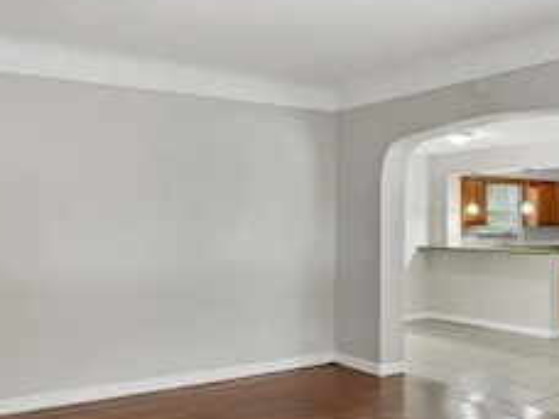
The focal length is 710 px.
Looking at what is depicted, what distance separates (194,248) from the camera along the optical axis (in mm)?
5817

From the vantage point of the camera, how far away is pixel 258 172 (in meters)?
6.08

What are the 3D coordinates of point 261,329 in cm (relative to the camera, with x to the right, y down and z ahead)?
(-11, 101, 607)

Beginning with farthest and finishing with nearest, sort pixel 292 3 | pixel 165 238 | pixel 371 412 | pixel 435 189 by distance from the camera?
pixel 435 189 → pixel 165 238 → pixel 371 412 → pixel 292 3

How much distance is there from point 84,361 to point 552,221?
7.71 m

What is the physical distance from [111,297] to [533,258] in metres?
4.43

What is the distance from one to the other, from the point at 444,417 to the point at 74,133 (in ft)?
10.7

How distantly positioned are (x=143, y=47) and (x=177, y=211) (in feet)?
4.19

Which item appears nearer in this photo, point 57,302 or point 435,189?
point 57,302

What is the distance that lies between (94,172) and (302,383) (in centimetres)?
222

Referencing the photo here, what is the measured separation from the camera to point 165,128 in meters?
5.71

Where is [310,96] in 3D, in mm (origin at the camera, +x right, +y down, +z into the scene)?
(307, -985, 6268)

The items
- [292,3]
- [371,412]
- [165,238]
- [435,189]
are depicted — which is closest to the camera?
[292,3]

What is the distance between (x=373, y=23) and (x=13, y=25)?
2201mm

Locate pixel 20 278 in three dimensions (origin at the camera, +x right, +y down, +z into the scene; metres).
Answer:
(-1.67, 0.47, 5.24)

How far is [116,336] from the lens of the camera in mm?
5532

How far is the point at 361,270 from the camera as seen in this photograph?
6.08 meters

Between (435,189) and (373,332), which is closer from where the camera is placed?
(373,332)

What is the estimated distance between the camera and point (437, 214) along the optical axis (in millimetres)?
9825

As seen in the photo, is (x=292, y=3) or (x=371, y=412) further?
(x=371, y=412)

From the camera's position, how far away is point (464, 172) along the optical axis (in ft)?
31.3

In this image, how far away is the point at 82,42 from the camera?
5.13 metres

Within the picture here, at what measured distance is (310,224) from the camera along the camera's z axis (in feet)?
20.7
